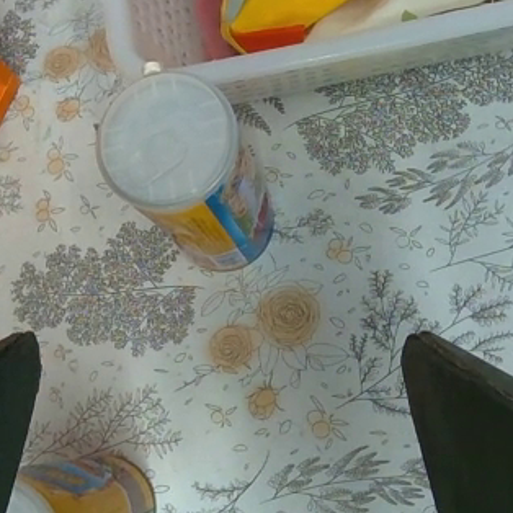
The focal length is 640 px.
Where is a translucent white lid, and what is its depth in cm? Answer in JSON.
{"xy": [165, 147], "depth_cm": 28.5}
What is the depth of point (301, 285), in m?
0.40
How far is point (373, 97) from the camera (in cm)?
42.2
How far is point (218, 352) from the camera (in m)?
0.41
